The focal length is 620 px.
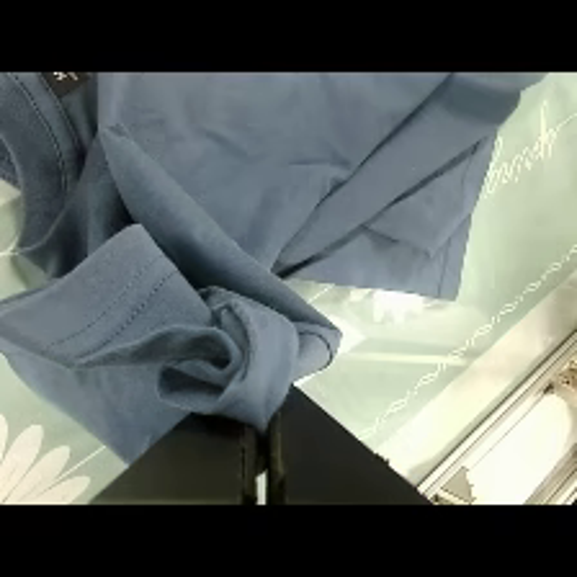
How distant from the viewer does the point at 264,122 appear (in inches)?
13.73

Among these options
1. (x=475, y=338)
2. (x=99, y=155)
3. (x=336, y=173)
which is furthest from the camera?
(x=475, y=338)

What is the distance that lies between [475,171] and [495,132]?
3.5 cm

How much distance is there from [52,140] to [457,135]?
285 millimetres

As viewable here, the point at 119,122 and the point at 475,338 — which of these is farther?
the point at 475,338

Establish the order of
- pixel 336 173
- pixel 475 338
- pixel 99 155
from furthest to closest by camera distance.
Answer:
pixel 475 338 > pixel 336 173 > pixel 99 155

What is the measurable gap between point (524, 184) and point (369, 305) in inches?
7.21

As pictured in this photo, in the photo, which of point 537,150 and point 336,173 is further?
point 537,150

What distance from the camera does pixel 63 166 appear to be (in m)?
0.28

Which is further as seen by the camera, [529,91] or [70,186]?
[529,91]

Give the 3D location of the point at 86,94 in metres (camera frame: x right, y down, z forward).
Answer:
(-0.084, -0.094, 0.285)

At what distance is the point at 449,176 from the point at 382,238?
7.6cm

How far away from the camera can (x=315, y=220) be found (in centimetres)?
37.8

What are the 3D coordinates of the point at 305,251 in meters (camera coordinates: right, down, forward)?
(0.022, -0.029, 0.376)

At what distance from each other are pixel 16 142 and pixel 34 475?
6.31 inches

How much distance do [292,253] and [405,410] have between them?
6.49 inches

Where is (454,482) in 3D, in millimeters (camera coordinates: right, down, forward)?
(150, 149, 499)

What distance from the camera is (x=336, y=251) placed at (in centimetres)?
39.4

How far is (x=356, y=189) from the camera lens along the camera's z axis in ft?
1.29

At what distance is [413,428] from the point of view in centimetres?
46.6

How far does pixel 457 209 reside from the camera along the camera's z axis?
1.486ft

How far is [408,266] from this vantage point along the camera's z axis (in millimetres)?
434

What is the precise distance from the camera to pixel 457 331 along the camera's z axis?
0.48 meters
